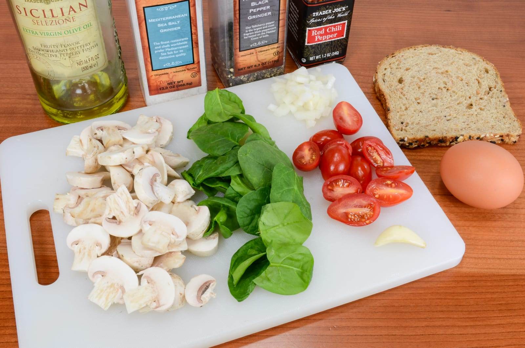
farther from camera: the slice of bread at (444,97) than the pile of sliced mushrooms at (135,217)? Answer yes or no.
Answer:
Yes.
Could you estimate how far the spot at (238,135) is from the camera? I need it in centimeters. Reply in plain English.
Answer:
From the viewpoint of this photo, the spot at (238,135) is 57.5 centimeters away.
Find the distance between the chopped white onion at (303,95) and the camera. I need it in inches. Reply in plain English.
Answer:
The chopped white onion at (303,95) is at a depth of 24.9 inches.
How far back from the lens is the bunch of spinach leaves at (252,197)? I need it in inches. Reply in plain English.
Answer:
The range from the camera to the bunch of spinach leaves at (252,197) is 21.1 inches.
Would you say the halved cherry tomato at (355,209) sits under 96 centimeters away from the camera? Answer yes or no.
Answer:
Yes.
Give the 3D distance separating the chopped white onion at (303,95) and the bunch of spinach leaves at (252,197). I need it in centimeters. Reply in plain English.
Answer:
Going straight from the chopped white onion at (303,95) to the bunch of spinach leaves at (252,197) covers 13.4 centimeters.
